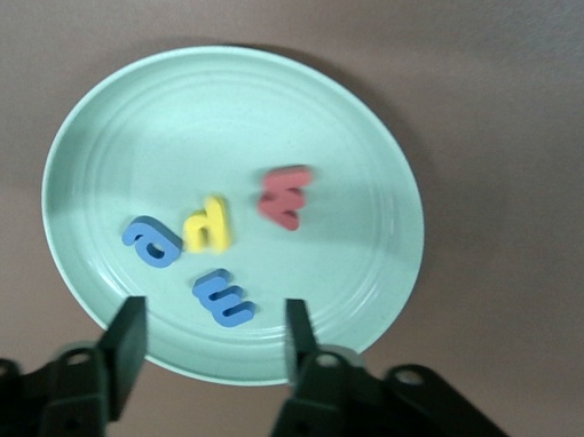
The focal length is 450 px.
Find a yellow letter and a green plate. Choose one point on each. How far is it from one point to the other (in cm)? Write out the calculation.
Yellow letter: pixel (210, 224), depth ≈ 24.7 cm
Green plate: pixel (205, 116), depth ≈ 22.8 cm
Gap in the image plane ≈ 5.8 cm
Depth gap = 24.7 - 22.8 = 1.9 cm
Straight-line distance = √(gap in the image plane² + depth gap²) = √(5.8² + 1.9²) = 6.1 cm
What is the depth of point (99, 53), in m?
0.23
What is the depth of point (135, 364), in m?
0.15
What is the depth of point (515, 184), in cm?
22.5
